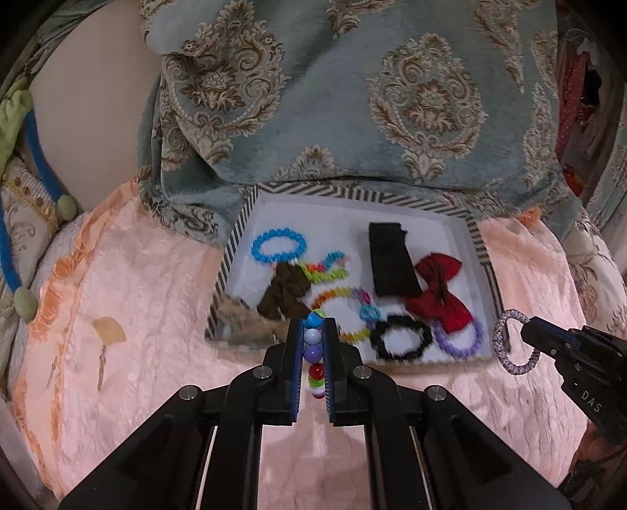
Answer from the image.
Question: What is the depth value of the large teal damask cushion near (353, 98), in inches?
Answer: 11.0 inches

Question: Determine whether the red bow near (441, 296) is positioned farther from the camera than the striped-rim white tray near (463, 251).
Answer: no

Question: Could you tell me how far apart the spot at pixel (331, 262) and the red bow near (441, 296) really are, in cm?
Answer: 13.8 centimetres

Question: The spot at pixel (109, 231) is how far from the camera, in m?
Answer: 0.310 metres

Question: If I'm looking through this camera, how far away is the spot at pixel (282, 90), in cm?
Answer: 27.5 centimetres

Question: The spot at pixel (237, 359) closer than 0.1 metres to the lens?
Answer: no

